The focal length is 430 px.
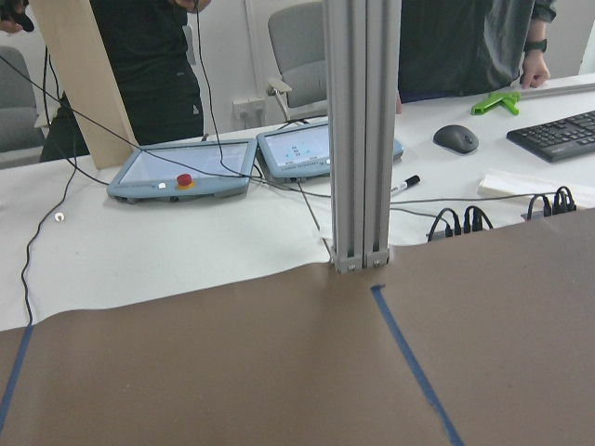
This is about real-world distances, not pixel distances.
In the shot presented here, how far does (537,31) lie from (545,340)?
0.852 m

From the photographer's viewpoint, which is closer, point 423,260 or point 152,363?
point 152,363

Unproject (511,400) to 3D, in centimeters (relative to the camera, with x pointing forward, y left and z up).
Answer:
(35.6, -17.7, -14.4)

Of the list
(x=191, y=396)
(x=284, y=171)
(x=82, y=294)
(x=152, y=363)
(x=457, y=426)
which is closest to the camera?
(x=457, y=426)

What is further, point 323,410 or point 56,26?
point 56,26

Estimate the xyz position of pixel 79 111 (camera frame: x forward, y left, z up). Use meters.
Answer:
(0.840, 0.425, 0.223)

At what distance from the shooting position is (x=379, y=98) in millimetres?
402

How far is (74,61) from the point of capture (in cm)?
82.1

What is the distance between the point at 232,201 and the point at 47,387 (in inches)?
16.85

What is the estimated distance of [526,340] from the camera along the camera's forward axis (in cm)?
39.3

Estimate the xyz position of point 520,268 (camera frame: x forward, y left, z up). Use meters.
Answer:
(0.453, -0.233, -0.045)

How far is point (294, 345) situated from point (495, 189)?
46.5cm

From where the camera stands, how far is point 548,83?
38.66 inches

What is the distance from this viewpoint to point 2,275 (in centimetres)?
64.2

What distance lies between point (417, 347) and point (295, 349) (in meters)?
0.113

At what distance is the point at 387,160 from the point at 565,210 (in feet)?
0.858

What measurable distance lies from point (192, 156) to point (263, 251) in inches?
13.73

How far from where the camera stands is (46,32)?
804 mm

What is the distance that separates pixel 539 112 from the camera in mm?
920

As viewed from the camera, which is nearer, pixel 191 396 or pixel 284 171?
pixel 191 396

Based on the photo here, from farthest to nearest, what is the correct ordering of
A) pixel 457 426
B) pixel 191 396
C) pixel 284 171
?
pixel 284 171 > pixel 191 396 > pixel 457 426

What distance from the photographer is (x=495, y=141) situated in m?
0.845

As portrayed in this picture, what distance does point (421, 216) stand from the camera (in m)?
0.683
